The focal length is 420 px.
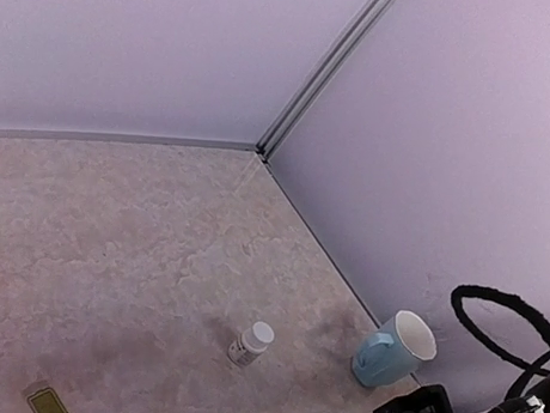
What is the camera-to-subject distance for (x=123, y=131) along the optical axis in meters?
0.698

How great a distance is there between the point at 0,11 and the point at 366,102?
2.122 ft

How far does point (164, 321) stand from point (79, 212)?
0.182m

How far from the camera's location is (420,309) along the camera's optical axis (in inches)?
28.56

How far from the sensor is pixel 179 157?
719 mm

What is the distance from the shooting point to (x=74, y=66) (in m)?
0.544

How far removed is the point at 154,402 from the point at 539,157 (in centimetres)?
64.1

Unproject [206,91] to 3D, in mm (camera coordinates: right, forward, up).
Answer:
(-124, 730, 204)

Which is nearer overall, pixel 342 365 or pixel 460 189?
pixel 342 365

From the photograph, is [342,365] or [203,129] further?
[203,129]

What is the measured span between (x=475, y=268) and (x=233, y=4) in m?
0.587

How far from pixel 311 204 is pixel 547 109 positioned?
50.6 cm

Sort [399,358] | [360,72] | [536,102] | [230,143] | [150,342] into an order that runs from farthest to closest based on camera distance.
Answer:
[230,143] → [360,72] → [536,102] → [399,358] → [150,342]

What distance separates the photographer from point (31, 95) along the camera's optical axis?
53.4 centimetres

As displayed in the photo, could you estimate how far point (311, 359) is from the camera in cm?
56.1

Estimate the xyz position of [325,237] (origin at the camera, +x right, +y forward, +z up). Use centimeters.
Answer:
(10.5, 86.9, -6.4)

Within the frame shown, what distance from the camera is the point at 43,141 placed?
554 millimetres

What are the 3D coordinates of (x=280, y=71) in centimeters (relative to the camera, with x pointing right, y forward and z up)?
(0.7, 79.0, 26.1)

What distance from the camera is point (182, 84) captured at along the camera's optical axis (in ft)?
2.260

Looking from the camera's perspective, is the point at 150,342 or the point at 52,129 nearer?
the point at 150,342

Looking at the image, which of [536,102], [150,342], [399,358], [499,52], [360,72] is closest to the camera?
[150,342]

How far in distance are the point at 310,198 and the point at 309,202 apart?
0.43 inches

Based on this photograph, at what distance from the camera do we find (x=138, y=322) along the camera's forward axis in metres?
0.456
